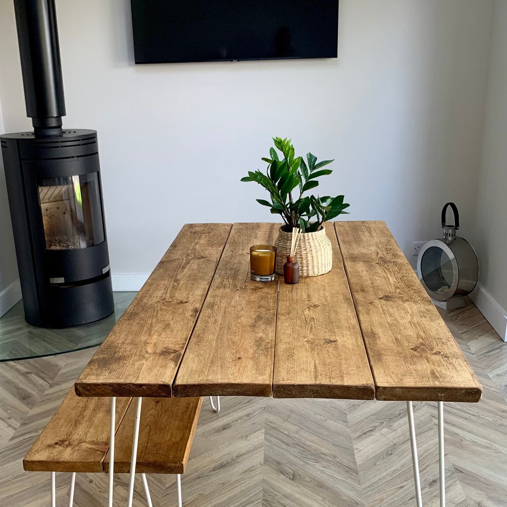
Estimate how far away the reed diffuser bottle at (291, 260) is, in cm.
202.0
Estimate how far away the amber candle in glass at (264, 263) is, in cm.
204.3
